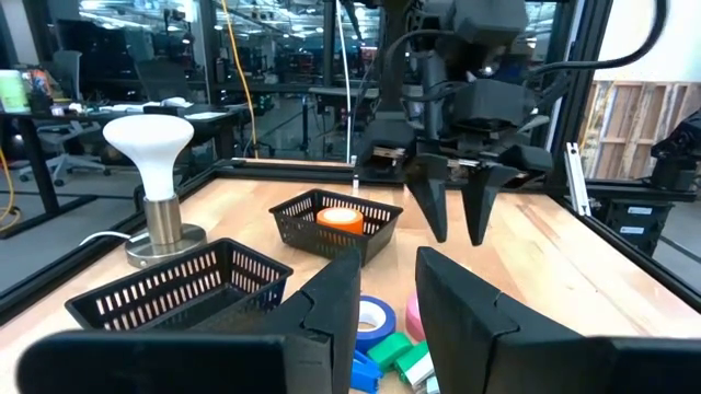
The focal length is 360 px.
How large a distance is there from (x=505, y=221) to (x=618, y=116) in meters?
3.73

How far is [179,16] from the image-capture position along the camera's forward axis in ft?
10.66

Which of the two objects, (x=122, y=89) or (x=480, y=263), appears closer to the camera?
(x=480, y=263)

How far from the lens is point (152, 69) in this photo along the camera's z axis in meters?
2.40

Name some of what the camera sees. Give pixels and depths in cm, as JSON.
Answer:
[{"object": "orange roll", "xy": [341, 220], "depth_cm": 48.9}]

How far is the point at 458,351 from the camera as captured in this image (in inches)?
2.85

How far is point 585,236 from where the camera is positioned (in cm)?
56.4

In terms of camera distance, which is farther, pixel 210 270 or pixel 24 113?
pixel 24 113

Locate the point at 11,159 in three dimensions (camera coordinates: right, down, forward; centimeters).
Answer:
(-330.9, -41.0, 339.6)

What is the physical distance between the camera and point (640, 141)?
3.45 metres

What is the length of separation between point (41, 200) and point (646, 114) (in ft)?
18.41

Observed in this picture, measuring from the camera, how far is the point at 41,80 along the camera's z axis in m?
2.18

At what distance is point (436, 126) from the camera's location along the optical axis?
33.1cm

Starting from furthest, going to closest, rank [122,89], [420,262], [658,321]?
[122,89] > [658,321] > [420,262]

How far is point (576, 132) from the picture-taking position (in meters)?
0.70

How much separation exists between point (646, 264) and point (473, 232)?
1.060 feet

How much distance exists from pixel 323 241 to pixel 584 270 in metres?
0.35

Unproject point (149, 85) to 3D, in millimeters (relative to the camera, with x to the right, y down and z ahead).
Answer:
(-1373, -779, 2365)
